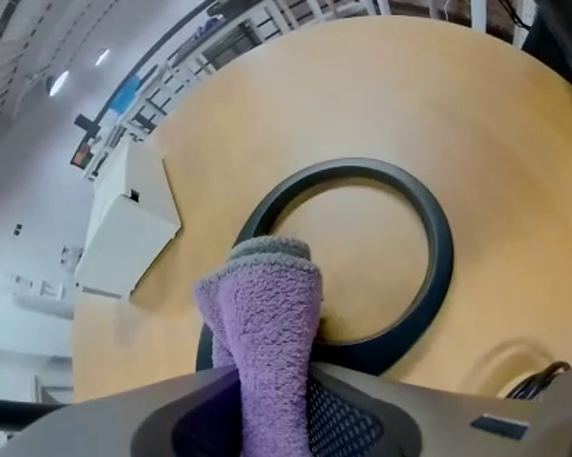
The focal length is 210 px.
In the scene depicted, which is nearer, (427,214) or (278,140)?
(427,214)

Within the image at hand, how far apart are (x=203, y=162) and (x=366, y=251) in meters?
0.249

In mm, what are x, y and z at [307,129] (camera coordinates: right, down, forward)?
(23, -106, 215)

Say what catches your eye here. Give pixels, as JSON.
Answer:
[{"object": "cloth", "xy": [274, 362]}]

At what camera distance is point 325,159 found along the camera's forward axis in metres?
0.188

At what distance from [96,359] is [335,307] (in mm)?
445

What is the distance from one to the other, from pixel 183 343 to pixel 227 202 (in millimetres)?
156

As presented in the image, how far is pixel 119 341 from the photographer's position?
232mm

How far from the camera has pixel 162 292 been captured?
0.717 ft

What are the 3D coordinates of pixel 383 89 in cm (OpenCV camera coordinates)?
(10.2, -14.7, 19.1)

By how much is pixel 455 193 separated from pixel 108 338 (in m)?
0.481

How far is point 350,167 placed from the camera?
0.166 metres

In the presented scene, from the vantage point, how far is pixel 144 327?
21.3cm

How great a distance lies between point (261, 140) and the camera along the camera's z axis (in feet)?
0.785

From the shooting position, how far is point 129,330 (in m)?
0.227

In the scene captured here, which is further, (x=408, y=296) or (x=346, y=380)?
(x=408, y=296)

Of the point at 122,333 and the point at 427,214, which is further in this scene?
the point at 122,333

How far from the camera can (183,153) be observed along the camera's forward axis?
1.081 feet
